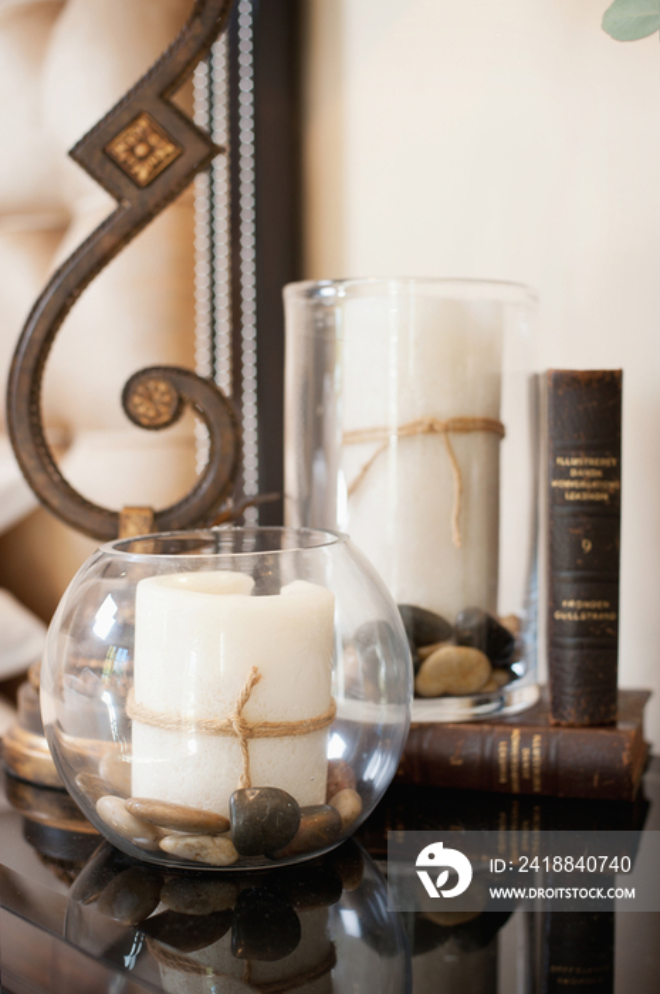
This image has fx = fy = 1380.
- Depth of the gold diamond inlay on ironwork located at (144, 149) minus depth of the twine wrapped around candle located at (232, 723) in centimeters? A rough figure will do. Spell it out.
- Seventeen centimetres
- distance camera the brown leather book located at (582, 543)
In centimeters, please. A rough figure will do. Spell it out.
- Seventy-nine centimetres
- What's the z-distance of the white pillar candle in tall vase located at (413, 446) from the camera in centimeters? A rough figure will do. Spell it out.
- Eighty-three centimetres
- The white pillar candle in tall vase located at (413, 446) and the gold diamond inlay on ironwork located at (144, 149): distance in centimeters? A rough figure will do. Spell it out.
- Twenty-four centimetres
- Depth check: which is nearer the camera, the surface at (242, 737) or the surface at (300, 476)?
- The surface at (242, 737)
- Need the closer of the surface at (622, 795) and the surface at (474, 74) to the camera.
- The surface at (622, 795)
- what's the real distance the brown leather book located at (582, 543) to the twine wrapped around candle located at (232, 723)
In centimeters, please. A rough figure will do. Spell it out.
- Twenty-four centimetres
